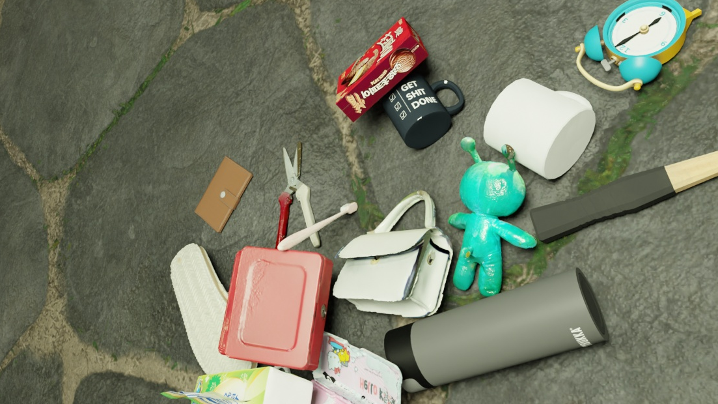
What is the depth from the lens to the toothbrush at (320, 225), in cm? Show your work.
Opposite edges: (277, 249), (357, 204)
True size across the line of sight ≈ 12.8 cm
Size in pixels = sqrt((357 - 277)^2 + (249 - 204)^2) = 92 px
Focal length ≈ 600 px
Depth = focal length * true size / size in pixels = 600 * 12.8 / 92 = 83.5 cm
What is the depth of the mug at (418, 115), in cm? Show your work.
Opposite edges: (398, 133), (456, 84)
True size across the line of sight ≈ 10.6 cm
Size in pixels = sqrt((456 - 398)^2 + (133 - 84)^2) = 76 px
Depth = focal length * true size / size in pixels = 600 * 10.6 / 76 = 83.7 cm
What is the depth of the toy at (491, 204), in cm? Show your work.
Opposite edges: (473, 138), (486, 297)
True size across the line of sight ≈ 19.5 cm
Size in pixels = sqrt((486 - 473)^2 + (297 - 138)^2) = 160 px
Depth = focal length * true size / size in pixels = 600 * 19.5 / 160 = 73.1 cm
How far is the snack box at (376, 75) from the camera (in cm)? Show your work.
Opposite edges: (337, 106), (417, 34)
True size across the line of sight ≈ 15.5 cm
Size in pixels = sqrt((417 - 337)^2 + (106 - 34)^2) = 108 px
Depth = focal length * true size / size in pixels = 600 * 15.5 / 108 = 86.1 cm
